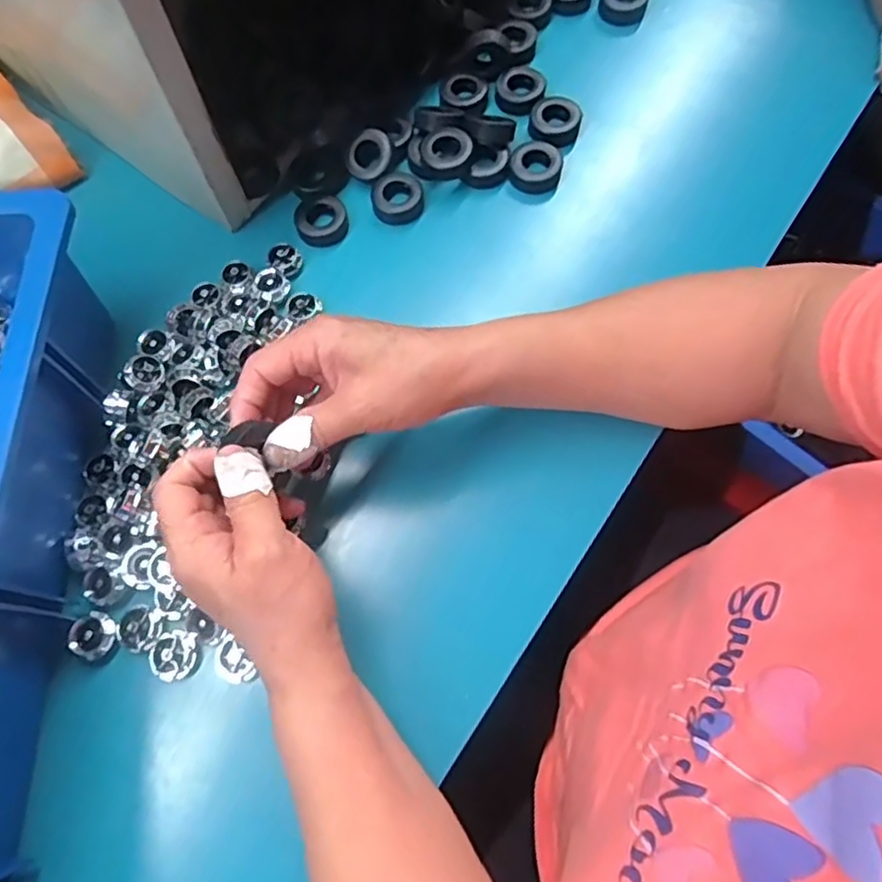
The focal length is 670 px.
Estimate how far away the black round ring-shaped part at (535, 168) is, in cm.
48.0
